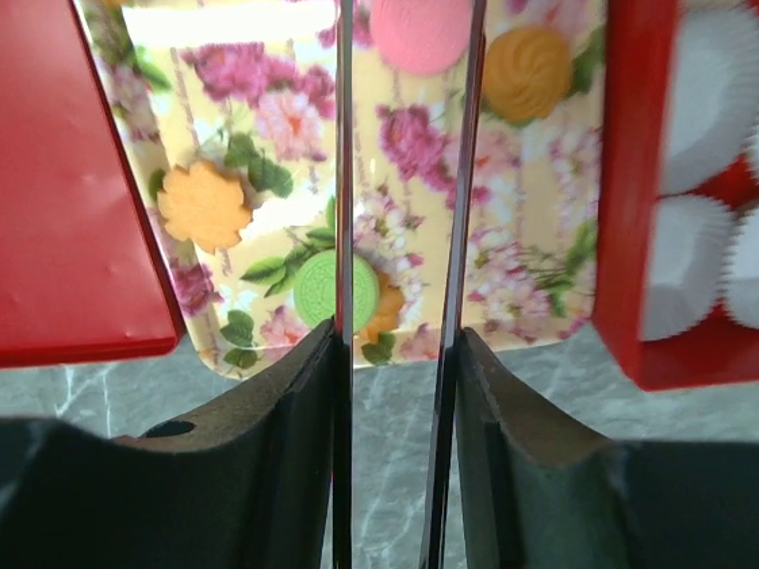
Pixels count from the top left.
What depth would a depth sensor at the camera report for the red lid? 279 millimetres
How far should the jaws open to grab the orange cookie @ <200, 202>? 39 millimetres
Between the red lid @ <80, 288> and the floral tray @ <249, 107>, how far is it? 138 millimetres
Estimate depth: the orange cookie @ <200, 202>. 245 millimetres
